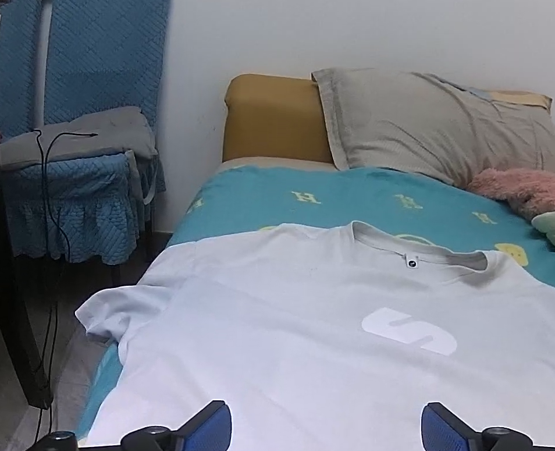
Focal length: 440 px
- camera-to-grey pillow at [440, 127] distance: 978 millimeters.
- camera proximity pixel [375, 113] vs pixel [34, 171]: Pixel [34, 171].
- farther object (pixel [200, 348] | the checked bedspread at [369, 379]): Not visible.
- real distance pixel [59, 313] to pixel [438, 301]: 966 millimeters.
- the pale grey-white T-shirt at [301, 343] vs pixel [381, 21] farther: Pixel [381, 21].
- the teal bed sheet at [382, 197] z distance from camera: 810 millimeters.
